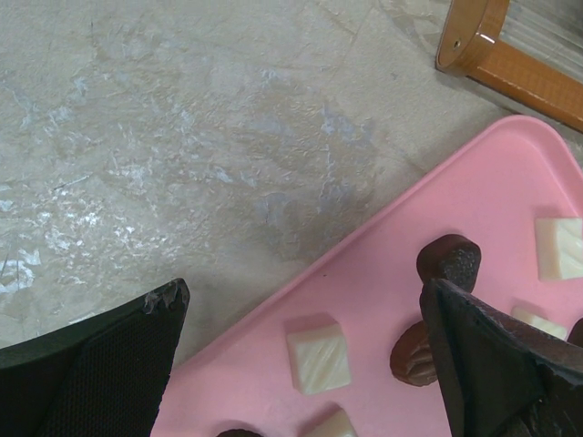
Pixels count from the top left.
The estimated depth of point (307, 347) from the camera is 17 cm.
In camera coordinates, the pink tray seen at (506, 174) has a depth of 20 cm.
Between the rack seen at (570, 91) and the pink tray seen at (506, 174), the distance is 5 cm.
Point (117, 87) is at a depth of 18 cm.
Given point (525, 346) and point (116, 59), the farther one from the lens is point (116, 59).
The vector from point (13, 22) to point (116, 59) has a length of 4 cm.
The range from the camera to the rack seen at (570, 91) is 19 cm.
